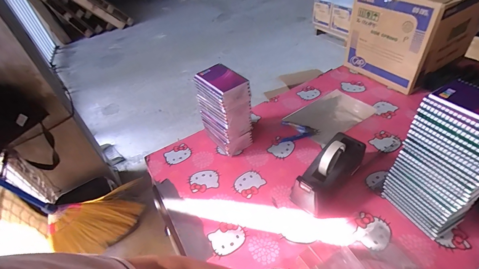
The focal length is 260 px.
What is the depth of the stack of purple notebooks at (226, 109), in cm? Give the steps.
Edge pixels: (217, 63), (236, 154)
Real size ≈ 26.3 cm
Size in the image = √((236 - 217)² + (154 - 63)²) = 93 px
Distance from the camera = focal length × real size / size in the image = 260 × 26.3 / 93 = 73.5 cm
